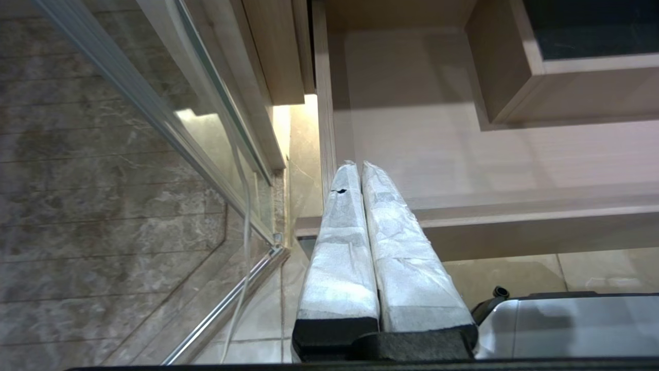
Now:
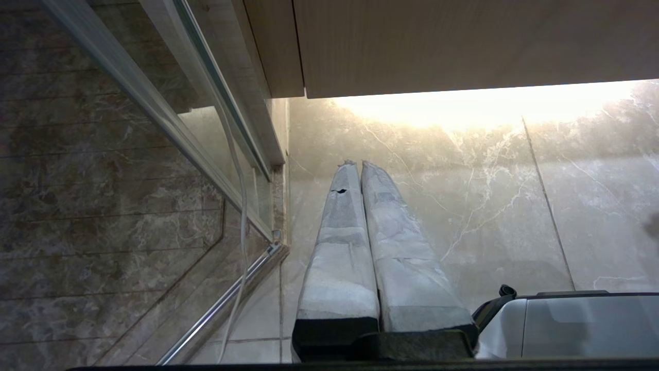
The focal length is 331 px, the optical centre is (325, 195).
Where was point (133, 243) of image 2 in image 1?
[137, 246]
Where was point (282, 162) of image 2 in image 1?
[283, 166]
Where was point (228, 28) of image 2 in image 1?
[231, 42]
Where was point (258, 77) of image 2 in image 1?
[260, 86]
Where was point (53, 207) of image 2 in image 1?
[60, 211]
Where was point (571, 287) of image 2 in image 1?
[564, 288]
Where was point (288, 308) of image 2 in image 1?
[289, 309]
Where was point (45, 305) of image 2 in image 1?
[52, 306]
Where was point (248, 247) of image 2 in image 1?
[251, 249]
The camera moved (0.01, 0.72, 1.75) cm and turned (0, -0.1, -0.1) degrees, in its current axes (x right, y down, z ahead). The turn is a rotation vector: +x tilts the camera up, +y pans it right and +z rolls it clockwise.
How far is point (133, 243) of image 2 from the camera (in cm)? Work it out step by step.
Match in image 1: (137, 246)
Lens distortion: small
Corrected for the turn = (137, 246) rotated by (0, 0.1, 0.1) degrees = (138, 246)
Parallax in x = 138 − 133 = 5 px, too small to triangulate
Estimated depth ≈ 66.0 cm
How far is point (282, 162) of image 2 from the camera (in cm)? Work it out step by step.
Match in image 1: (283, 166)
Lens distortion: small
Corrected for the turn = (283, 166) rotated by (0, 0.1, 0.1) degrees = (284, 166)
Parallax in y = 166 − 162 = 4 px, too small to triangulate
Estimated depth ≈ 70.0 cm
